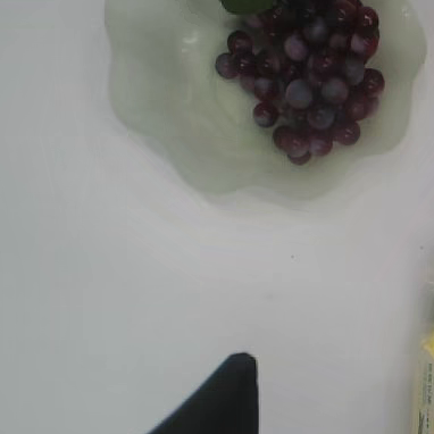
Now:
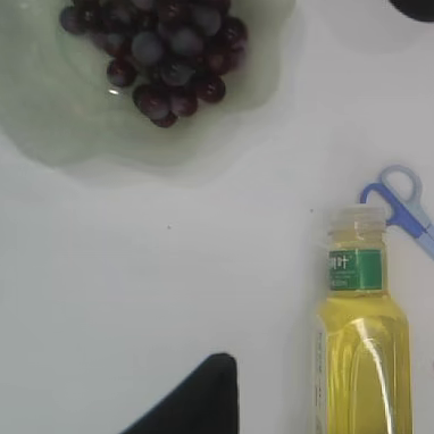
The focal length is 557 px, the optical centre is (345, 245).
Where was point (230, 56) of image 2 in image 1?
[366, 104]
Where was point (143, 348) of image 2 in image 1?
[261, 365]
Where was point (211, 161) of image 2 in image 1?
[333, 197]
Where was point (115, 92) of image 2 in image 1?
[257, 131]
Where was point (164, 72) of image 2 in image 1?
[310, 115]
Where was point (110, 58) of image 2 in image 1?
[257, 101]
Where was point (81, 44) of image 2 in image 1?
[230, 87]
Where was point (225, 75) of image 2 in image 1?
[361, 121]
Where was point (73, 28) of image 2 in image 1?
[225, 73]
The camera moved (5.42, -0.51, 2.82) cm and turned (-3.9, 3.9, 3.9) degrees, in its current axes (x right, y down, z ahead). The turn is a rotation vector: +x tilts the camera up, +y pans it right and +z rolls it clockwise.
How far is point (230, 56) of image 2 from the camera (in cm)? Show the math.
Same point in image 1: (366, 104)
Lens distortion: small
Without the rotation = (366, 104) rotated by (3.9, -3.9, -3.9) degrees = (317, 63)
Parallax in x = 317 − 230 = 87 px
Pixels from centre = 317 − 345 = -28 px
Depth = (focal length × move right − pixels from centre × move ahead) ÷ parallax = (557 × 5.42 − (-28) × 2.82) ÷ 87 = (3018.94 − (-78.96)) ÷ 87 = 3097.9 ÷ 87 = 35.6 cm
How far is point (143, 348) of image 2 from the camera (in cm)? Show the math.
Same point in image 1: (261, 365)
Lens distortion: small
Without the rotation = (261, 365) rotated by (3.9, -3.9, -3.9) degrees = (230, 334)
Parallax in x = 230 − 143 = 87 px
Pixels from centre = 230 − 345 = -115 px
Depth = (focal length × move right − pixels from centre × move ahead) ÷ parallax = (557 × 5.42 − (-115) × 2.82) ÷ 87 = (3018.94 − (-324.3)) ÷ 87 = 3343.24 ÷ 87 = 38.4 cm
